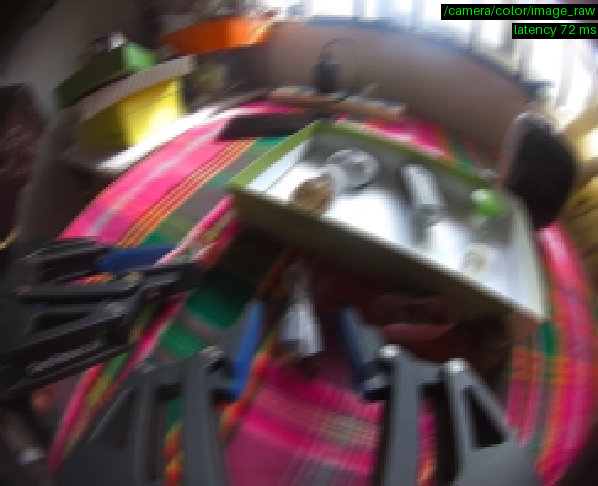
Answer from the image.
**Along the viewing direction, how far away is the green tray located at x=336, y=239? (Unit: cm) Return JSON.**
{"value_cm": 12.8}

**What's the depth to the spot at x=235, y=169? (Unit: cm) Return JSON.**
{"value_cm": 22.4}

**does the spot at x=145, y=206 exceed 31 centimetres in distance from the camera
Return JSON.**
{"value": false}

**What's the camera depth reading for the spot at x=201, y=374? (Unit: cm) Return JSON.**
{"value_cm": 6.4}

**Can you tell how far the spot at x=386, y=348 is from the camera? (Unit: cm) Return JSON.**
{"value_cm": 7.7}

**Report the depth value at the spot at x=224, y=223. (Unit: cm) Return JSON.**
{"value_cm": 17.2}

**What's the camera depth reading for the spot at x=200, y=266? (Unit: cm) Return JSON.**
{"value_cm": 12.5}

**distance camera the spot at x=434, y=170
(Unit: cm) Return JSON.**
{"value_cm": 19.3}

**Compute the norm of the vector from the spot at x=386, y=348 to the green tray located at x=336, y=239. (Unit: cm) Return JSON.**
{"value_cm": 6.8}

